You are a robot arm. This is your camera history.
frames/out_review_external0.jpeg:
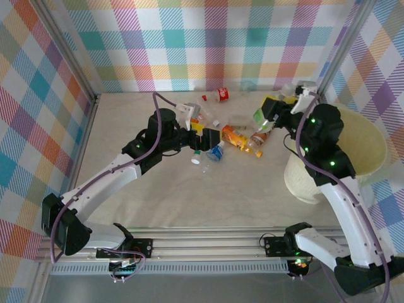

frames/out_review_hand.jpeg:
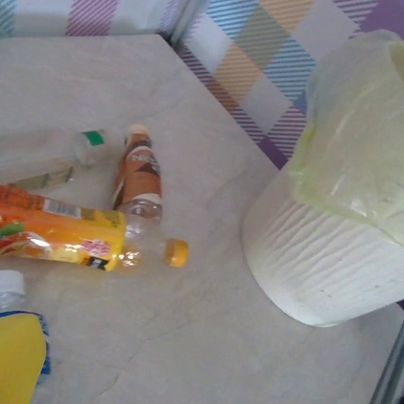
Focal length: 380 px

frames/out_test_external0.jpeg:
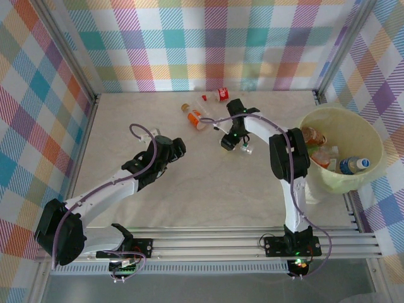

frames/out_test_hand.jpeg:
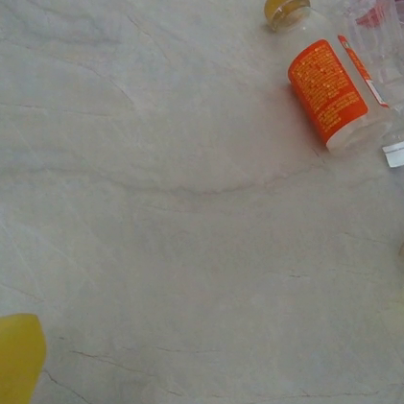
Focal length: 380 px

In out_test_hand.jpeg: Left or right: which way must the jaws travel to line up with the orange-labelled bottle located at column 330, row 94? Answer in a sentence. The orange-labelled bottle located at column 330, row 94 is positioned to the gripper's right.
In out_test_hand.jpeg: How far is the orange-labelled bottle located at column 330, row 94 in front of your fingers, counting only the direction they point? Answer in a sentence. The fingertips would draw level with the orange-labelled bottle located at column 330, row 94 after a forward move of 235 millimetres.
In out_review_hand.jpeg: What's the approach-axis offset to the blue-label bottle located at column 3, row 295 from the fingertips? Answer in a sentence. Along the gripper's pointing direction, the blue-label bottle located at column 3, row 295 lies ahead of the fingertips by 165 millimetres.
